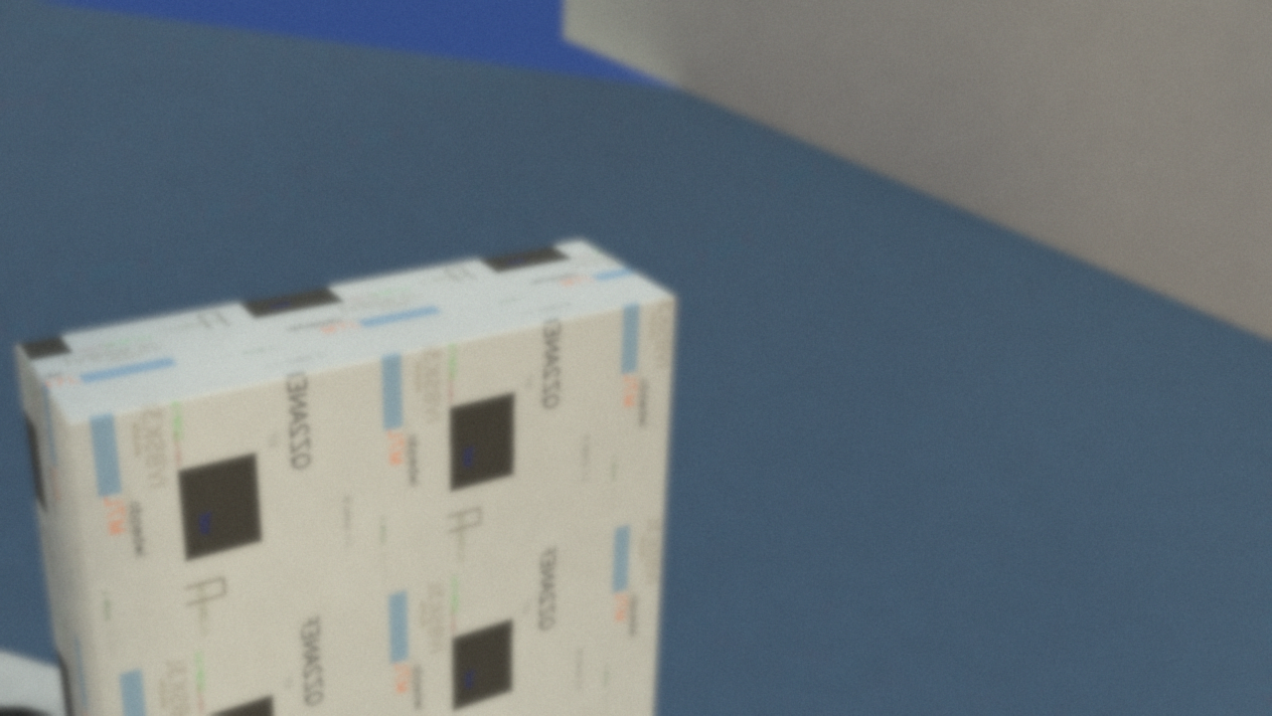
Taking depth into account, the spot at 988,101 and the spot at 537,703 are 351 cm apart.
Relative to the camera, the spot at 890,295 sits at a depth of 343 cm.
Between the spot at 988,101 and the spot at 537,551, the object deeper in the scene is the spot at 988,101.
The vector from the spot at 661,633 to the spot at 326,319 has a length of 179 cm.
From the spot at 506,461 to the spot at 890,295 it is 300 cm.
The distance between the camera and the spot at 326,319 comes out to 48 cm.
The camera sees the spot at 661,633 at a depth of 222 cm.
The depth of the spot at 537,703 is 54 cm.
